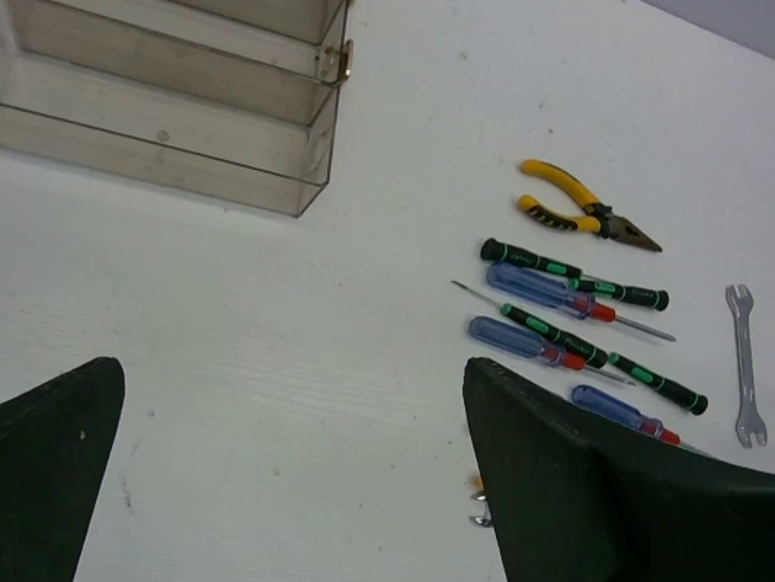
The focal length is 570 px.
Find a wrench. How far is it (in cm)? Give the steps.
Pixel: (740, 301)
Edge pixels: (737, 286), (751, 433)
Size in the image = √((751 - 737)² + (433 - 286)²) = 148 px
Actual size ≈ 14.3 cm
Distance from the camera = focal length × actual size / size in the image = 570 × 14.3 / 148 = 55.1 cm
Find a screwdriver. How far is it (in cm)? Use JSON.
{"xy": [528, 284], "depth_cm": 46.2}
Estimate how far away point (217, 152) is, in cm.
41.8
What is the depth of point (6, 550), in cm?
9.4
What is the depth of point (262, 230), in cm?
41.8
